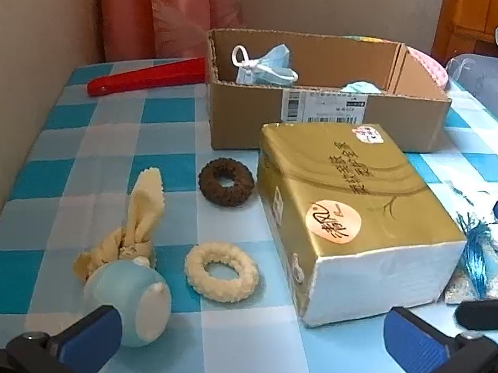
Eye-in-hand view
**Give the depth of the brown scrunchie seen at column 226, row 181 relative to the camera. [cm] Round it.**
33 cm

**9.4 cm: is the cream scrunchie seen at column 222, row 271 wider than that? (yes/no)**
no

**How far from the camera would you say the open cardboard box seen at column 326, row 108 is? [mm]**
340 mm

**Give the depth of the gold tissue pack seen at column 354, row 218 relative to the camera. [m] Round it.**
0.21 m

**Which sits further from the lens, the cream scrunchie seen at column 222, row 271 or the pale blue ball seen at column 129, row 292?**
the cream scrunchie

